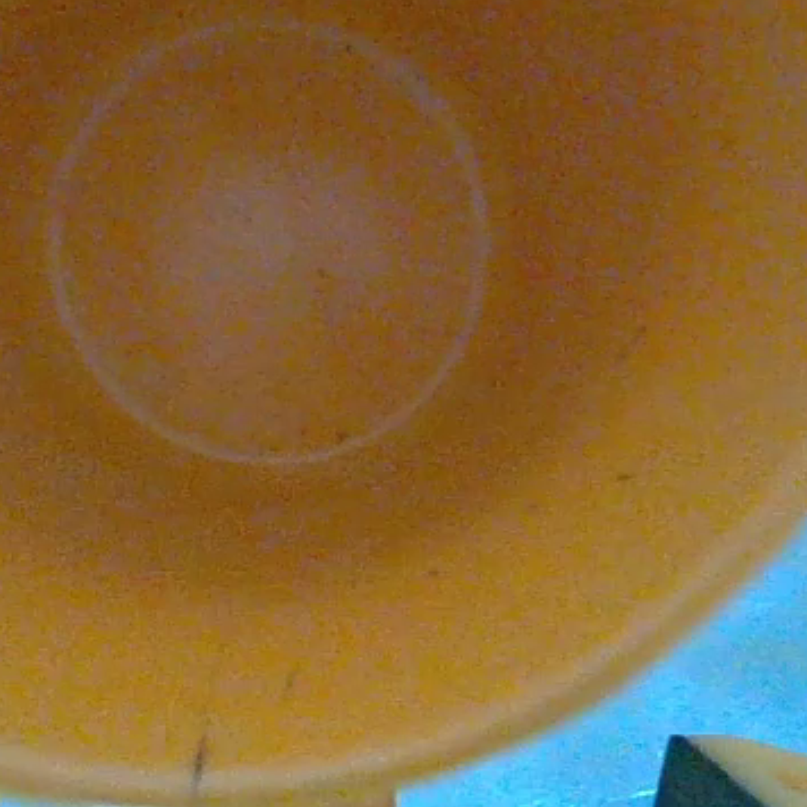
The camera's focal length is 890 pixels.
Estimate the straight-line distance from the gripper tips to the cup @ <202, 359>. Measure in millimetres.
About 65 mm
